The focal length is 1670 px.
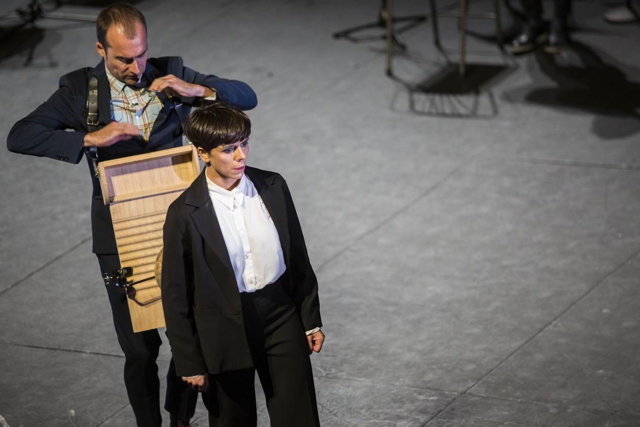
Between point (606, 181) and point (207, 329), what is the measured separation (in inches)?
262

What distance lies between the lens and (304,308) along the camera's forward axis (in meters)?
6.15

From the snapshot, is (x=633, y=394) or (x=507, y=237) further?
(x=507, y=237)

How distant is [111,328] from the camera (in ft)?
32.2

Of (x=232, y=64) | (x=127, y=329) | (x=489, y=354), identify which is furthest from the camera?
(x=232, y=64)

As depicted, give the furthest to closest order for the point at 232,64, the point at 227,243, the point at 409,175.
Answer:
the point at 232,64
the point at 409,175
the point at 227,243

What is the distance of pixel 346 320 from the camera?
967cm

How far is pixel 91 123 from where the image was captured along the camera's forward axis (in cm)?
654

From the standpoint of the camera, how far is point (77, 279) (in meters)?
10.9

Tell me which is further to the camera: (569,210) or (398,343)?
(569,210)

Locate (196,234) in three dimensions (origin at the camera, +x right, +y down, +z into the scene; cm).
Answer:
(-42, 7, 566)

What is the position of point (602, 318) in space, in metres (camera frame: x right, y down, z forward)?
(1.57, 0.58, 9.31)

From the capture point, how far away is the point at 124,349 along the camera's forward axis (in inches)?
281

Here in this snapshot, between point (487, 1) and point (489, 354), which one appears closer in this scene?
point (489, 354)

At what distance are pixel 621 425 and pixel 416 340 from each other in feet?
5.79

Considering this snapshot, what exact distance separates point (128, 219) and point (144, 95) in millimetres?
547

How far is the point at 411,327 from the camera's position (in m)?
9.47

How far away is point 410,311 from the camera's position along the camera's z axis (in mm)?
9766

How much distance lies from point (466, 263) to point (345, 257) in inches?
33.5

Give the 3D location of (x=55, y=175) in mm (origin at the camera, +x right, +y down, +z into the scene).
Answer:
(-2182, -316, 13777)

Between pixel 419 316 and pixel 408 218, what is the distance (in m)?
2.05

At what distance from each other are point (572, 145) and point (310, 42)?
5206mm

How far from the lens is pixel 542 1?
59.9ft
